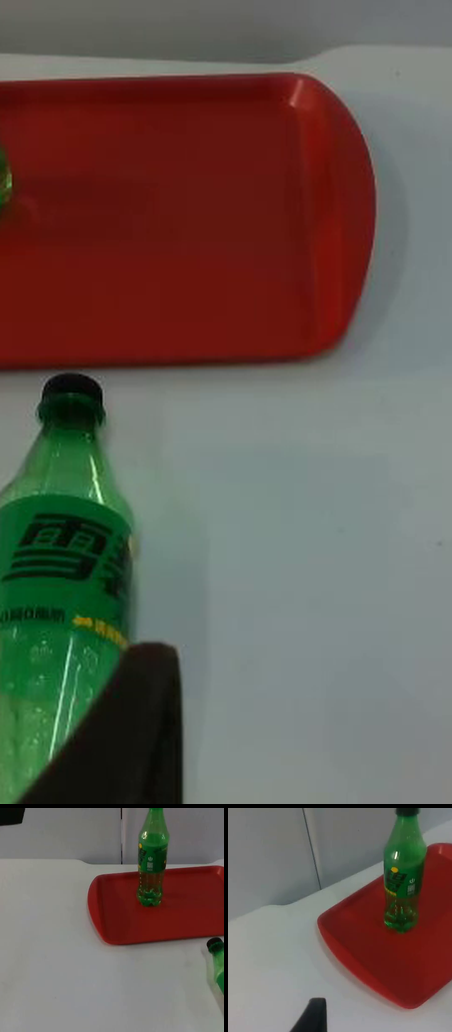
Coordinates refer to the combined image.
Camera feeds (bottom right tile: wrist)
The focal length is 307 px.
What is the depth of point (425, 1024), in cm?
45.9
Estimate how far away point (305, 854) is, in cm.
63.1
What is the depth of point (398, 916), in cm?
54.0
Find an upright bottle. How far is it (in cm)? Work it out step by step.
Position in the image: (404, 873)
Opposite edges: (383, 867), (423, 872)
Size in the image = sqrt((423 - 383)^2 + (872 - 867)^2) = 40 px
Actual size: about 6.0 cm
Depth = focal length * actual size / size in the image = 307 * 6.0 / 40 = 46.0 cm
